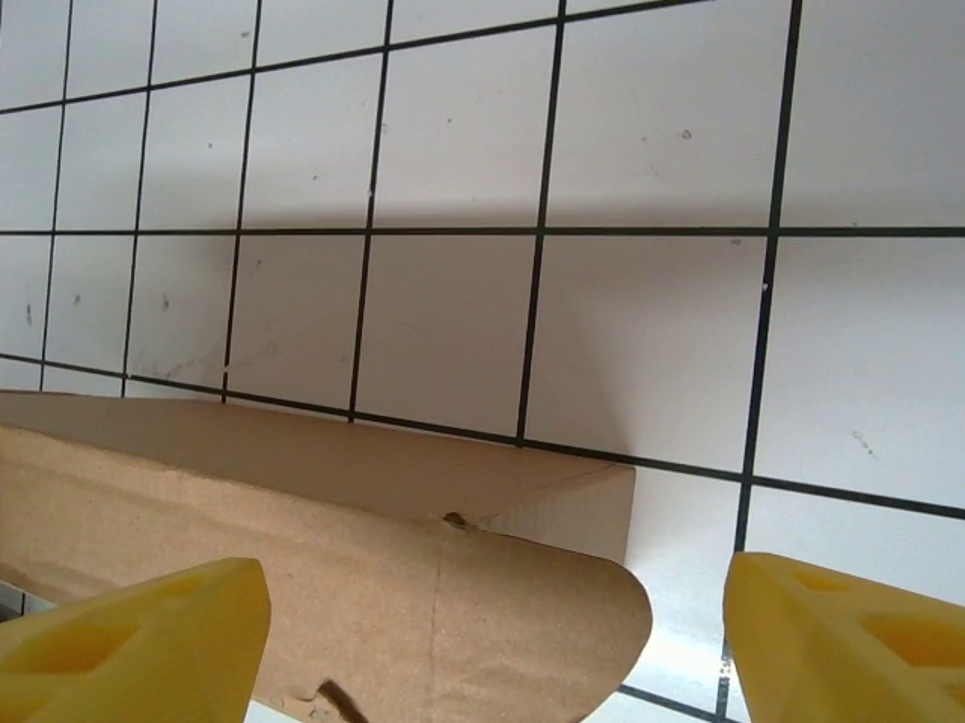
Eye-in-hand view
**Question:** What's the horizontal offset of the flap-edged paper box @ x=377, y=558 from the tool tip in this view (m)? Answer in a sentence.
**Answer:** To be in line with the flap-edged paper box @ x=377, y=558, the fingertips should slide 0.023 m to the left.

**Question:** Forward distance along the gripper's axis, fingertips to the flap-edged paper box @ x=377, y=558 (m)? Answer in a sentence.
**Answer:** In the gripper's forward direction, the gap from the tips to the flap-edged paper box @ x=377, y=558 measures 0.023 m.

